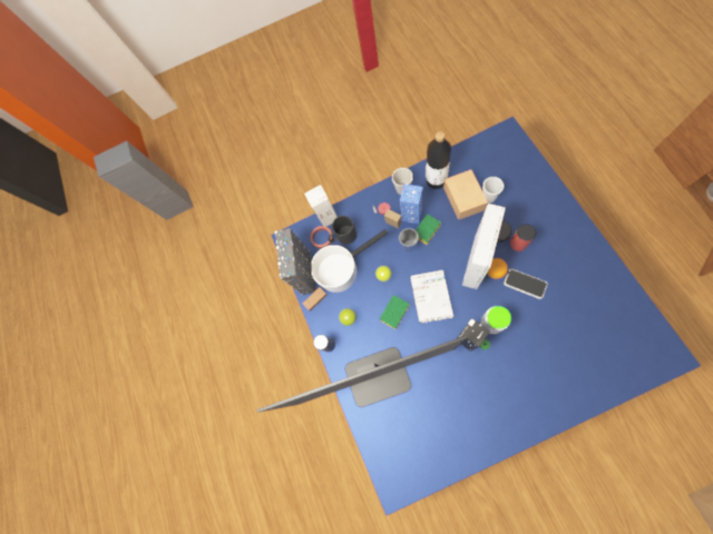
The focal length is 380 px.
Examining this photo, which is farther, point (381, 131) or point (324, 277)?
point (381, 131)

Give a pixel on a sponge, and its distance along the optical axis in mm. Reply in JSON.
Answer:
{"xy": [394, 312], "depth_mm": 1456}

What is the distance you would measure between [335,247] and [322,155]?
1.267 m

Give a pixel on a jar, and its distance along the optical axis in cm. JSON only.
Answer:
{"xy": [496, 319], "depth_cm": 129.7}

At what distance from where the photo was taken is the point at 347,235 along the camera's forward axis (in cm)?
151.3

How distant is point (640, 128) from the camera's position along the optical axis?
2.286 meters

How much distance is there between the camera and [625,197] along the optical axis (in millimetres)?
2181

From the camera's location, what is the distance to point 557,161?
7.567ft

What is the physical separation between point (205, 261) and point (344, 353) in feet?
4.671

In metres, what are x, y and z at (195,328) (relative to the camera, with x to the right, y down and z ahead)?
(-0.996, 0.383, 2.362)

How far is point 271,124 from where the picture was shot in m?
2.722

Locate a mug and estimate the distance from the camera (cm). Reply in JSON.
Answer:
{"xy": [342, 228], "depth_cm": 162.7}

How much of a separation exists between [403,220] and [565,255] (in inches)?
24.87

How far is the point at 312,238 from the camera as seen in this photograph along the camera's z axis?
1613mm

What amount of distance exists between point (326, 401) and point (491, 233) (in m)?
1.373

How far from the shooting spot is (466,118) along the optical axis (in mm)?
2490

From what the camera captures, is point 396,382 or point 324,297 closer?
point 396,382

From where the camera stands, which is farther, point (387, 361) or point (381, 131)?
point (381, 131)

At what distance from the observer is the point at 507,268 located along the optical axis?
1.424 m

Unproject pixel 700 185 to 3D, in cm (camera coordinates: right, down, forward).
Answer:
(191.4, -45.6, 212.5)
